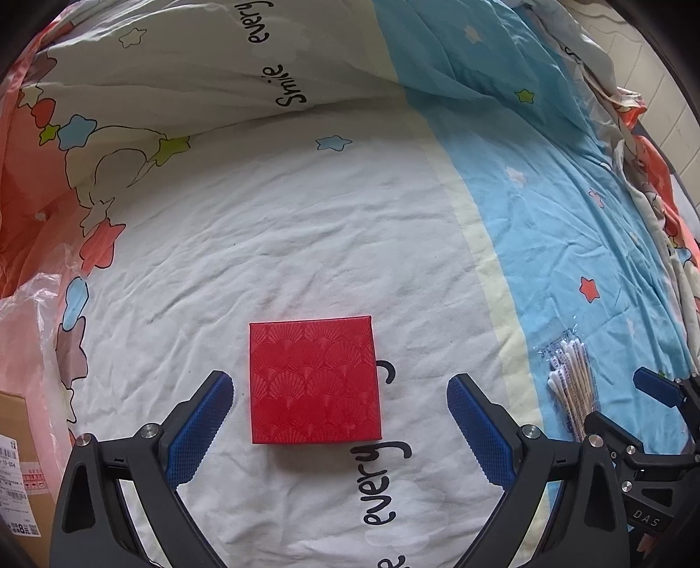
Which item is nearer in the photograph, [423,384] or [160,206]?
[423,384]

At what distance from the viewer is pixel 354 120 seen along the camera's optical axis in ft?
0.83

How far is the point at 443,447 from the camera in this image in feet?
0.48

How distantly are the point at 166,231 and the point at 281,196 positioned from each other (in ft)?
0.38

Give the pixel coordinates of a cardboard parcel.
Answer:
(16, 459)

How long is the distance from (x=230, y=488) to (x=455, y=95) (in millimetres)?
447

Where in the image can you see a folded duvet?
(197,78)

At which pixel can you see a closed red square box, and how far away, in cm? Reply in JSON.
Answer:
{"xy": [315, 380], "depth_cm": 13.2}

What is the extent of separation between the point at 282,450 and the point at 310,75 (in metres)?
0.34

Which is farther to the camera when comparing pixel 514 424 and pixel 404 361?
pixel 404 361

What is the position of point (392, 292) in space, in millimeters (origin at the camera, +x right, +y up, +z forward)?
(36, 4, 184)

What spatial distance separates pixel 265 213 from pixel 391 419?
181 mm

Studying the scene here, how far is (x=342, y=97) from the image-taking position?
0.799ft

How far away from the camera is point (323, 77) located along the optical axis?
0.703ft

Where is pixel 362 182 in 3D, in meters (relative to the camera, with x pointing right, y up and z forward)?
(0.020, 0.101, 0.219)

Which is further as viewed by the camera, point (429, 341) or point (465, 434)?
point (429, 341)

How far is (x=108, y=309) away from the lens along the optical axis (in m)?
0.18

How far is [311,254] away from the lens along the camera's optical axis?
195 mm

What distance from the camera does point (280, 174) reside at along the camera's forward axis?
8.87 inches

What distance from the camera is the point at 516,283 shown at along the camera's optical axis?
7.29 inches
